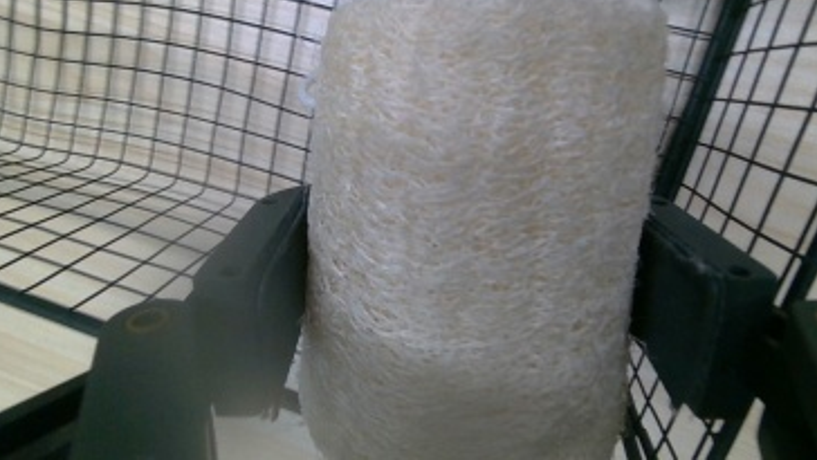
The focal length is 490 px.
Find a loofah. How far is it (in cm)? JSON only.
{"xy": [476, 225], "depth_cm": 6.8}
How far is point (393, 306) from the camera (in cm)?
7.2
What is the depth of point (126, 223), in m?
0.210
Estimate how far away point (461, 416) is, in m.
0.073
